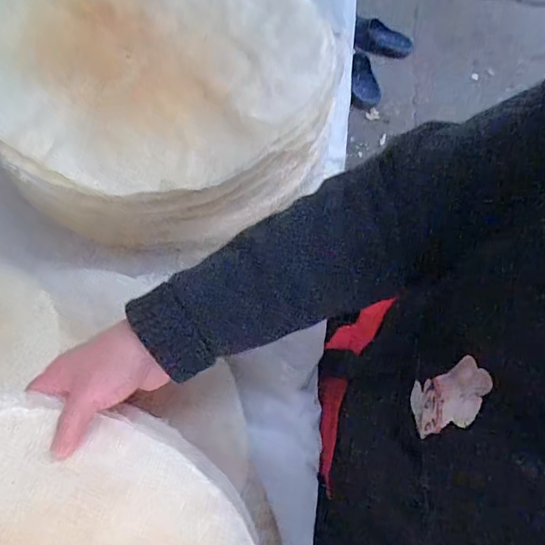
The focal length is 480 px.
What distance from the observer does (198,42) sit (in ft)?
1.649

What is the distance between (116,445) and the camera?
0.340 metres

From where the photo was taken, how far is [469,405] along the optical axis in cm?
22.4

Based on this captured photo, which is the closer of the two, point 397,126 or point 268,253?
point 268,253

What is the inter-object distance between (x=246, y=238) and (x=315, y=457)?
0.209 meters

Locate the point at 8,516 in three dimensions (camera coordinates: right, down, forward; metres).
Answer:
(-0.182, 0.168, 0.324)

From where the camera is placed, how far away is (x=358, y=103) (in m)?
1.744

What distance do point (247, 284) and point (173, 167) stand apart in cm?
14.5

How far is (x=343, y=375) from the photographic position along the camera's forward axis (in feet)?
1.437

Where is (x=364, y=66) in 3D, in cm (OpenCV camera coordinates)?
(34.4, -77.3, 179.6)

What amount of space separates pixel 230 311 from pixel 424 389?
0.156 meters

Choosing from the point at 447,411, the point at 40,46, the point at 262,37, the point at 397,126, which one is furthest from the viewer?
the point at 397,126

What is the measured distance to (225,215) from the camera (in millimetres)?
473

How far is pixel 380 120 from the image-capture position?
5.554ft

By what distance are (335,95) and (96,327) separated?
347 mm

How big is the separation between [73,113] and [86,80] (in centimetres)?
4.3

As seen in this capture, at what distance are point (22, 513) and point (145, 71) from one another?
1.339 feet

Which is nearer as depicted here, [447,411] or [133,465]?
[447,411]

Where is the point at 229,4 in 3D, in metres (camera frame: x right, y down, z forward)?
(-0.048, -0.298, 0.526)

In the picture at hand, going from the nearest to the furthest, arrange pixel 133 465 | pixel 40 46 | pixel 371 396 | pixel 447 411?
pixel 447 411
pixel 133 465
pixel 371 396
pixel 40 46

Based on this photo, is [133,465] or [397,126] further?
[397,126]

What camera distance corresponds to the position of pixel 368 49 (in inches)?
72.27

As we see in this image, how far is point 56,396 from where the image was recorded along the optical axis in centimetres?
34.5
